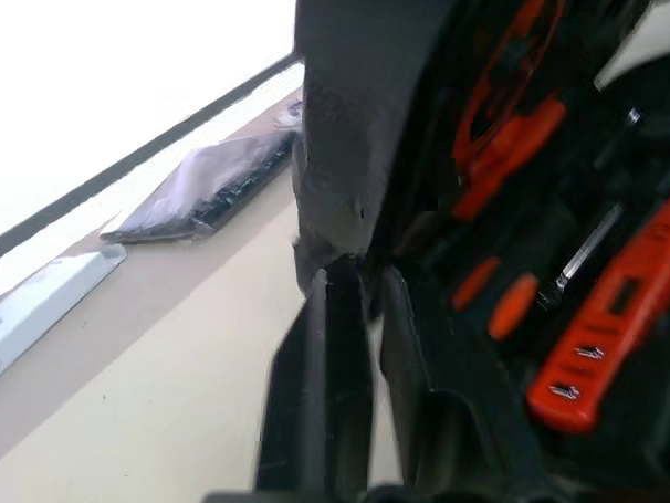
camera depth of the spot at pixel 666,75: 17.3 cm
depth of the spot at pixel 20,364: 34.0 cm
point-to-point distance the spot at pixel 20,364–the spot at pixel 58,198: 45.2 cm
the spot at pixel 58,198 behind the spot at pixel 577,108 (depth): 53.6 cm
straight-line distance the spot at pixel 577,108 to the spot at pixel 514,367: 10.8 cm
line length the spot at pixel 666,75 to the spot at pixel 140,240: 42.4 cm
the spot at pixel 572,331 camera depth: 11.9 cm
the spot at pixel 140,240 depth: 43.7 cm
